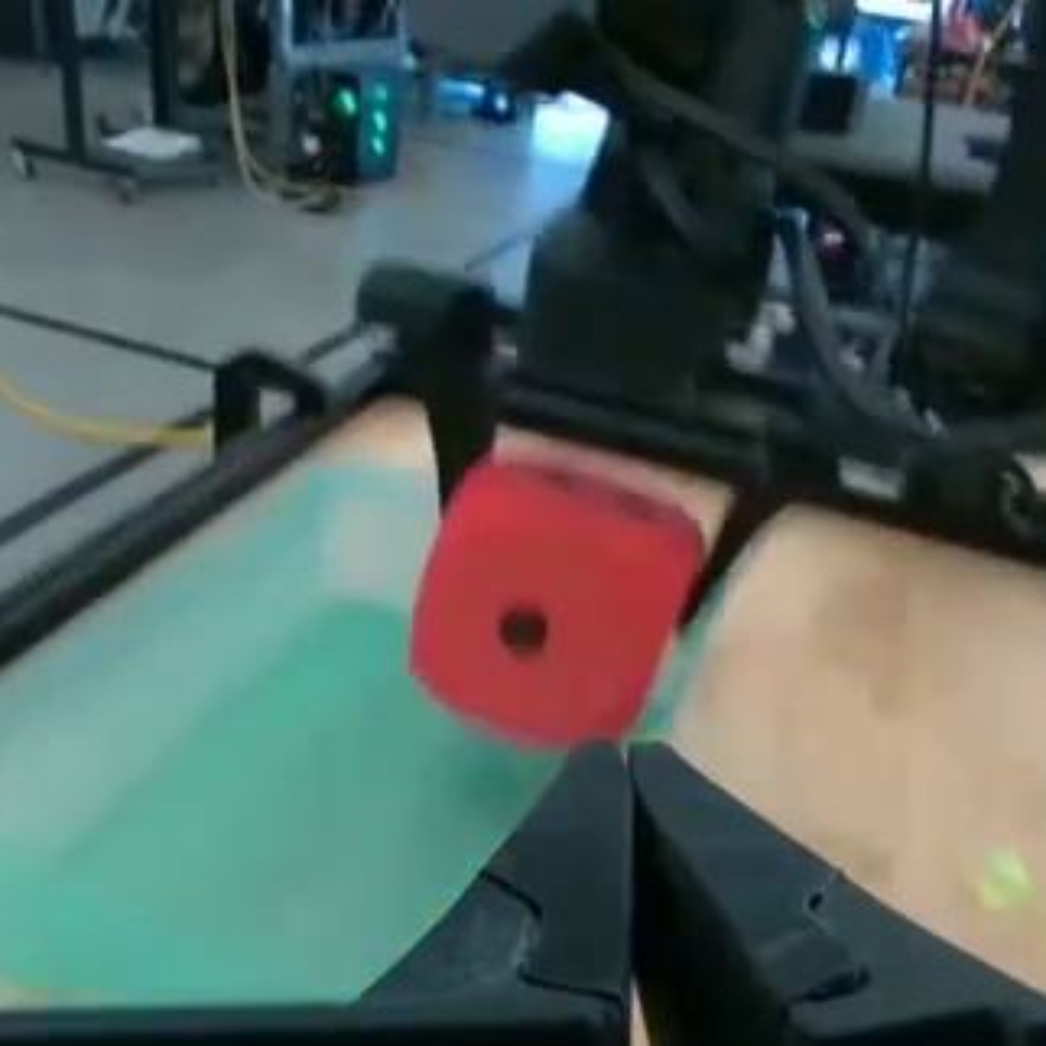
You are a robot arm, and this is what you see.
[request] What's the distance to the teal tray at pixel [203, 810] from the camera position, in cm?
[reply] Depth: 36.8 centimetres.
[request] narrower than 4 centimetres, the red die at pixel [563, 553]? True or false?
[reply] False
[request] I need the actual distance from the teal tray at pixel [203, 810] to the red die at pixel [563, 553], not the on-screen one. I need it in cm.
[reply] It comes to 16.2 centimetres.
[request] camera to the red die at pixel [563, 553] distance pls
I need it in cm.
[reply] That's 31.2 centimetres.
